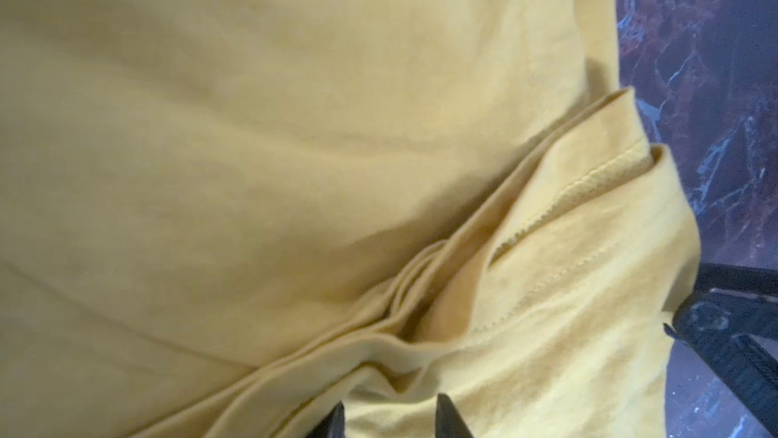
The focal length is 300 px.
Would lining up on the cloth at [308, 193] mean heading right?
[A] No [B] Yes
A
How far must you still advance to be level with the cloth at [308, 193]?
16mm.
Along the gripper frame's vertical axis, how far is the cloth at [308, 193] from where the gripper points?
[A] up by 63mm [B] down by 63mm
A
